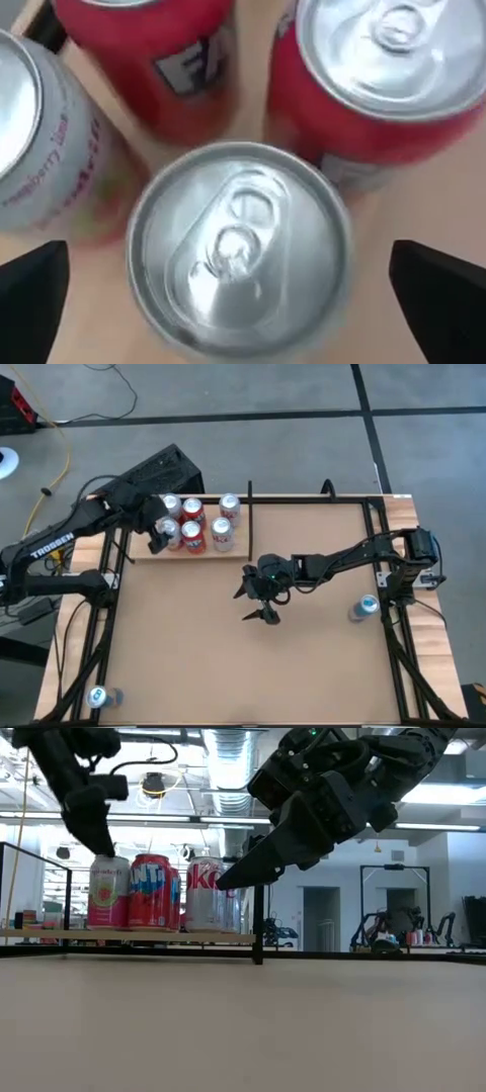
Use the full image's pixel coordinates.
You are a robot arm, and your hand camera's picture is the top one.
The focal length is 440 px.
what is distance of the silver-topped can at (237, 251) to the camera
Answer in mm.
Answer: 111 millimeters.
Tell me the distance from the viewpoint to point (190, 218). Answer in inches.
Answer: 4.5 inches.
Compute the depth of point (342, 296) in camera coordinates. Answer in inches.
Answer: 4.5 inches.
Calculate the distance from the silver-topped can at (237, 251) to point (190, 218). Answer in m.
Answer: 0.015 meters.
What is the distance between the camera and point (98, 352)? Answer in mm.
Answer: 208 millimeters.
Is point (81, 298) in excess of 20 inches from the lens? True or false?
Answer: False.
